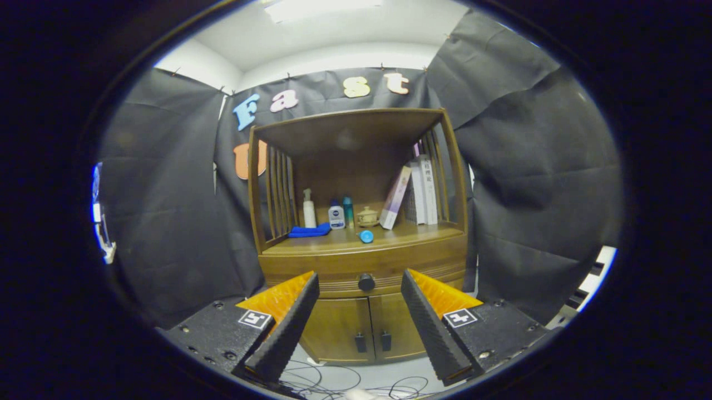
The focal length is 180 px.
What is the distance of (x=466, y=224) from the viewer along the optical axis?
40.3 cm

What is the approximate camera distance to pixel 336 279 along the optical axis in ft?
1.280

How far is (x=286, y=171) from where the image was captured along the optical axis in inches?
25.70

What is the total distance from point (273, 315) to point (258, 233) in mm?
402

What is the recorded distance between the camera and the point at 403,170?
0.586 meters

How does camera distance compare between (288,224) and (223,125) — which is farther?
(223,125)

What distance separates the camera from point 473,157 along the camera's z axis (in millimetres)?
892

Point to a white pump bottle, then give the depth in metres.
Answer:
(308, 210), 0.707 metres

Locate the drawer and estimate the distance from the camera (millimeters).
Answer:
(334, 275), 390 millimeters

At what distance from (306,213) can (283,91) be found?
3.751 ft

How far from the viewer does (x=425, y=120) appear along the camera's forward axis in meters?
0.453

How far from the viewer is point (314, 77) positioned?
1042 mm

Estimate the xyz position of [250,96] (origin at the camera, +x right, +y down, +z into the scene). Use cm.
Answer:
(-92.0, -101.0, 99.0)

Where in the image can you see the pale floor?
(367, 375)

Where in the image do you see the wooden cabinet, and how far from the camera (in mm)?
(356,261), 393 mm

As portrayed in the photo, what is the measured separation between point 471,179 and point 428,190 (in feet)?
2.221

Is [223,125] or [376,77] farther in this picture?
[376,77]

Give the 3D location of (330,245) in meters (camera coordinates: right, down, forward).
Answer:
(-0.082, 0.133, 0.460)

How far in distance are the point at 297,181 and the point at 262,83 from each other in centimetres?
124.7

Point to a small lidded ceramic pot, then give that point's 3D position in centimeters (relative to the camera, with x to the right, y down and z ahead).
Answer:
[367,216], at (2.4, 6.3, 68.0)

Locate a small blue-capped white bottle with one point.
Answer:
[336,215]

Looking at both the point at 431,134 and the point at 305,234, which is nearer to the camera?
the point at 431,134

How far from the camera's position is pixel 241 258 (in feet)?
3.128
